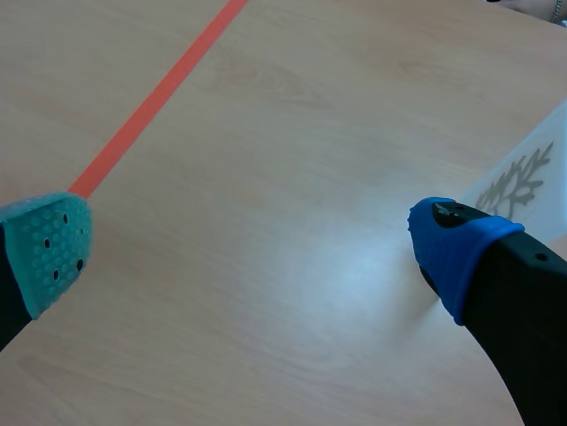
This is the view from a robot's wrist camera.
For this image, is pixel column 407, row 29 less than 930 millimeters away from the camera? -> yes
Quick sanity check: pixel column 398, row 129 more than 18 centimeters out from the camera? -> yes
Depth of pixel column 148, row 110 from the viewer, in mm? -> Pixel column 148, row 110 appears at a camera distance of 386 millimeters.
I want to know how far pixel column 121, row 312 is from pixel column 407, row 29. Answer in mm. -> Pixel column 121, row 312 and pixel column 407, row 29 are 457 millimeters apart.
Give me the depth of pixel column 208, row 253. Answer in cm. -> Measured from the camera, pixel column 208, row 253 is 32.4 centimeters away.
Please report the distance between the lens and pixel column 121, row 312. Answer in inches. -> From the lens, pixel column 121, row 312 is about 11.7 inches away.
